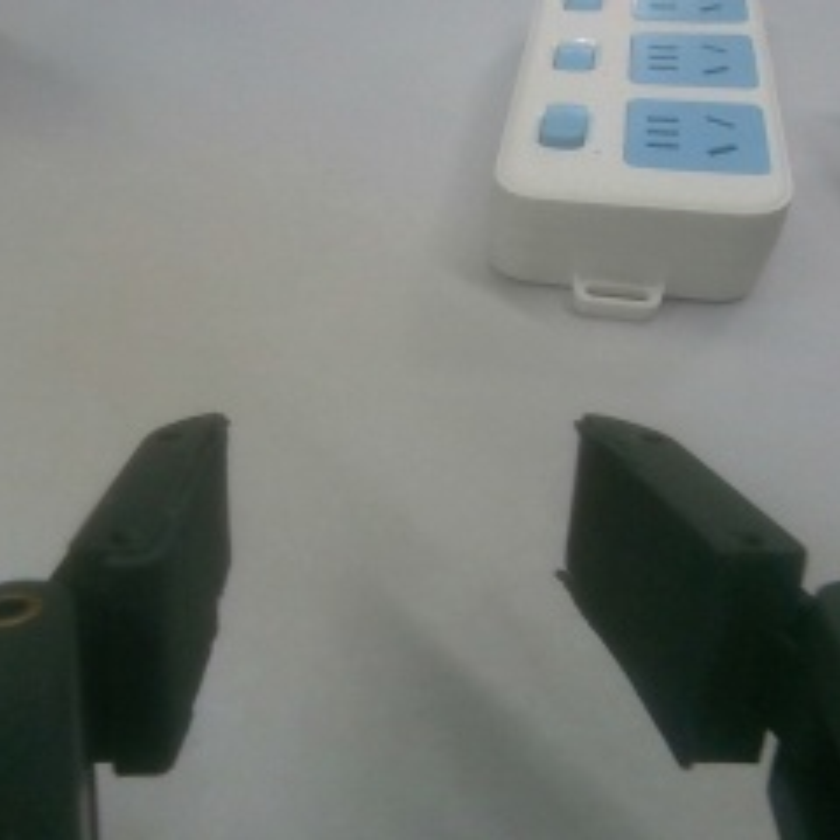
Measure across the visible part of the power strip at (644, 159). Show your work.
True span ≈ 6.9 cm
Endpoints: (498, 159), (785, 159)
Span in the image = 785 - 498 = 287 px
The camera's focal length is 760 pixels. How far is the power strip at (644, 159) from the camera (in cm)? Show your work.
Depth = focal length × true span / span in the image = 760 × 6.9 / 287 = 18.3 cm
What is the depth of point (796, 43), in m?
0.28
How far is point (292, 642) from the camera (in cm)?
14.4
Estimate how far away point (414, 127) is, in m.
0.26
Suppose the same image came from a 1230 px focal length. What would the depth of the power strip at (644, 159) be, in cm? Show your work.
Depth = focal length × true span / span in the image = 1230 × 6.9 / 287 = 29.6 cm
